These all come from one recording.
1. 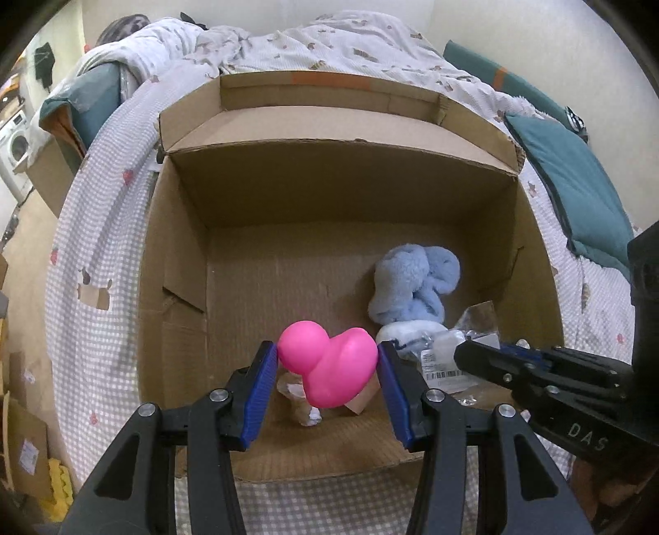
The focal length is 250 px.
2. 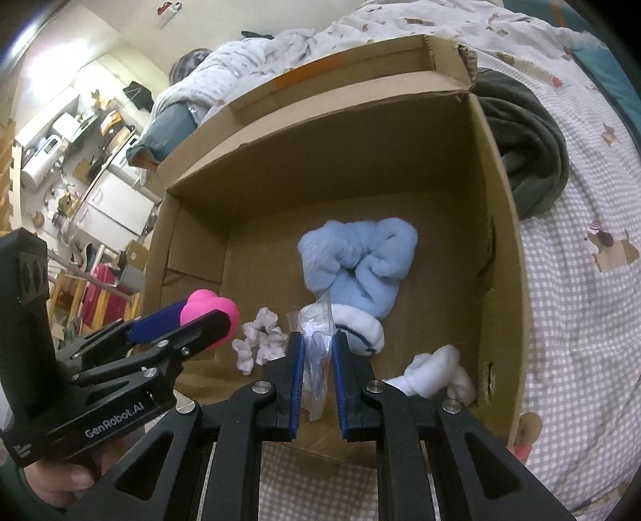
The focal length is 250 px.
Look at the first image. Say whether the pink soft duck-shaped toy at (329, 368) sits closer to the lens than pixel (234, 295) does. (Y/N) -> Y
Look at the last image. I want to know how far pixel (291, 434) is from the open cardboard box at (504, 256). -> 112 millimetres
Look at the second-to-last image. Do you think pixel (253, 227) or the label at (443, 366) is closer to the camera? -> the label at (443, 366)
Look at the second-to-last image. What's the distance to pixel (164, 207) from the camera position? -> 122 millimetres
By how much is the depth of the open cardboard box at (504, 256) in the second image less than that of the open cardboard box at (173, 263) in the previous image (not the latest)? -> 50 millimetres
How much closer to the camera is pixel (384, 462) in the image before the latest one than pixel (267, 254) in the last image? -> 164 millimetres
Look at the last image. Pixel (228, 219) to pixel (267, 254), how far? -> 76 millimetres
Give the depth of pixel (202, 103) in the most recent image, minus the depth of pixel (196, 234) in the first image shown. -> 307 millimetres
